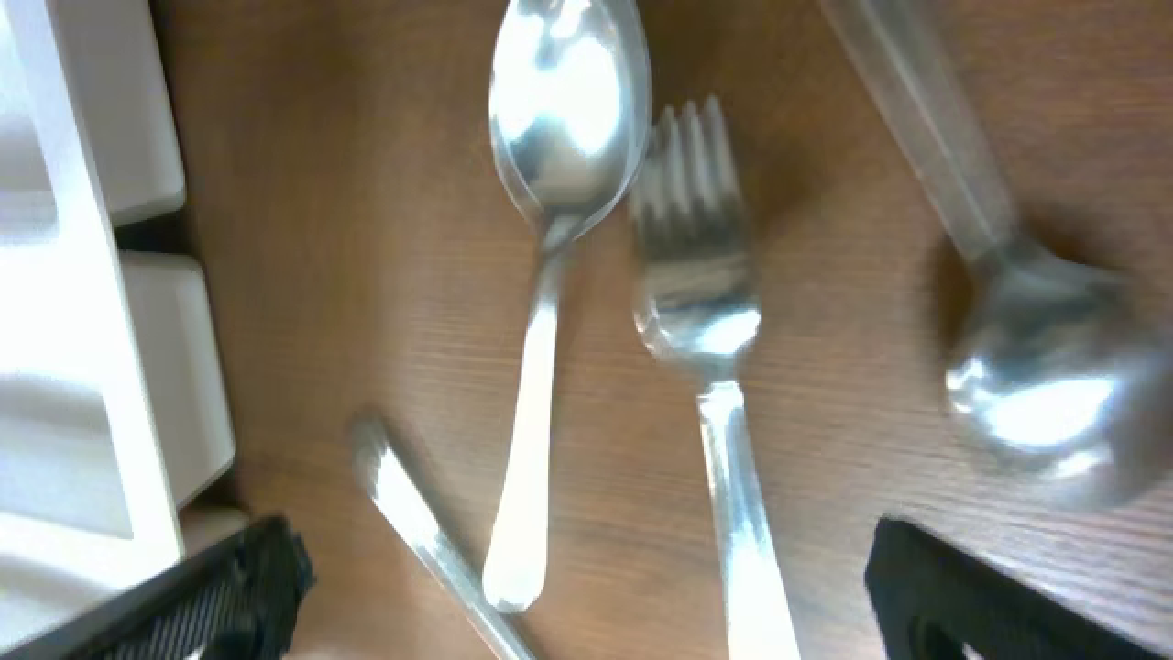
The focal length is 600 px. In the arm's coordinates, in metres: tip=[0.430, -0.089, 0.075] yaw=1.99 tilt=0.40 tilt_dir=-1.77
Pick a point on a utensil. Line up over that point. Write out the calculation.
Utensil: pixel (699, 310)
Where the gripper would land: (677, 393)
Error right in the image ≈ 0.004 m
Error up in the image ≈ 0.024 m
Image right, in the arm's axes = (cos(yaw), sin(yaw)) = (cos(1.99), sin(1.99)) = (-0.407, 0.913)
Image up, in the arm's axes = (-sin(yaw), cos(yaw)) = (-0.913, -0.407)
Move = error right * image right + error up * image up = 0.004 * (-0.407, 0.913) + 0.024 * (-0.913, -0.407) = (-0.024, -0.006) m
New position = tip + move = (0.430, -0.089) + (-0.024, -0.006) = (0.406, -0.095) m
Length of the move = sqrt((-0.024)^2 + (-0.006)^2) = 0.025 m
Lined up to begin with (within 0.02 m)? 0.025 >= 0.02, so no
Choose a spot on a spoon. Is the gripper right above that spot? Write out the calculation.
Spoon: pixel (1056, 373)
Where the gripper would land: (677, 393)
Error right in the image ≈ 0.089 m
Error up in the image ≈ 0.016 m
Image right, in the arm's axes = (cos(yaw), sin(yaw)) = (cos(1.99), sin(1.99)) = (-0.407, 0.913)
Image up, in the arm's axes = (-sin(yaw), cos(yaw)) = (-0.913, -0.407)
Move = error right * image right + error up * image up = 0.089 * (-0.407, 0.913) + 0.016 * (-0.913, -0.407) = (-0.051, 0.075) m
New position = tip + move = (0.430, -0.089) + (-0.051, 0.075) = (0.379, -0.014) m
Length of the move = sqrt((-0.051)^2 + 0.075^2) = 0.091 m
Lined up (within 0.02 m)? 0.091 >= 0.02, so no
